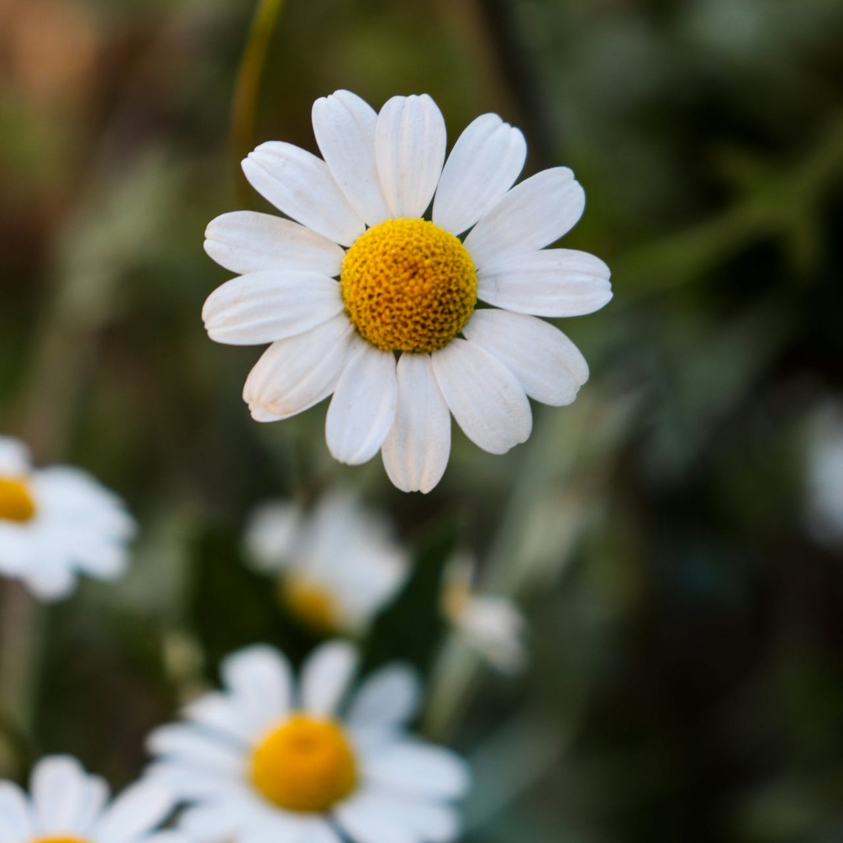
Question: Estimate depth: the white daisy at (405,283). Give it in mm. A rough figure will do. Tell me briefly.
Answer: Roughly 104 millimetres from the viewpoint.

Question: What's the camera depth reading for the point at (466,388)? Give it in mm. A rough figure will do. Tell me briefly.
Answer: Its depth is about 105 millimetres.

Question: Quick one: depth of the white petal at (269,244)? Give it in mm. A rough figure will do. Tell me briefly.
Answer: Approximately 106 millimetres.

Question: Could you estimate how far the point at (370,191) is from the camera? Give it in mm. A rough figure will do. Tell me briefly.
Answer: Depth: 107 millimetres.

